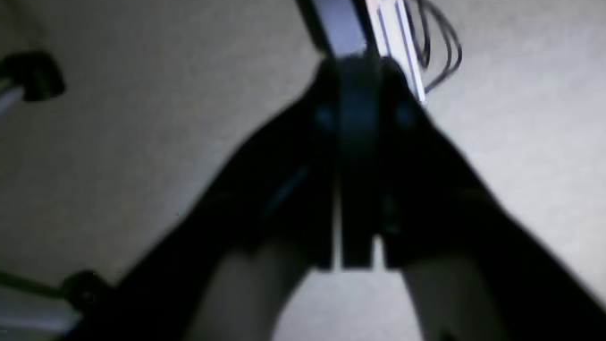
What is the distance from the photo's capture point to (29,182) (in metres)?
0.885

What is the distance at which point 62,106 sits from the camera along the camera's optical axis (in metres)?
0.839

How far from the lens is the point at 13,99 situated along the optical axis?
781mm

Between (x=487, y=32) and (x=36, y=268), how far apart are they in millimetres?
931

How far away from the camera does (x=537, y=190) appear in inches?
39.17

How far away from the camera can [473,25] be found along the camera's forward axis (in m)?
0.846

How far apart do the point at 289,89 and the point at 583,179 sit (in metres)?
0.671

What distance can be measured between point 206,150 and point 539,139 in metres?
0.659

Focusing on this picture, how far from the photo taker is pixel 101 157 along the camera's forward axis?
2.895ft

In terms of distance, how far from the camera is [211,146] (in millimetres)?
898

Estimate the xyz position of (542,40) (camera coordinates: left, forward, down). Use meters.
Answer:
(-0.460, 0.873, -0.248)

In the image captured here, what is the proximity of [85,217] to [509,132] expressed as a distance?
0.813m

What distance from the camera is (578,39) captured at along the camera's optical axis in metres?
0.881

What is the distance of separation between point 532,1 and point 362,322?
0.759 metres

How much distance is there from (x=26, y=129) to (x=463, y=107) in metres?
0.760

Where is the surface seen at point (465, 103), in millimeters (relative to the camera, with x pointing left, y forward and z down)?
(-312, 897, -128)

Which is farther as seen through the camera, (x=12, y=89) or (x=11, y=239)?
(x=11, y=239)

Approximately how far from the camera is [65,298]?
955 millimetres

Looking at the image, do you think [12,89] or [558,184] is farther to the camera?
[558,184]

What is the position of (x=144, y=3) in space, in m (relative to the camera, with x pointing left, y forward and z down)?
(0.247, 0.789, -0.266)
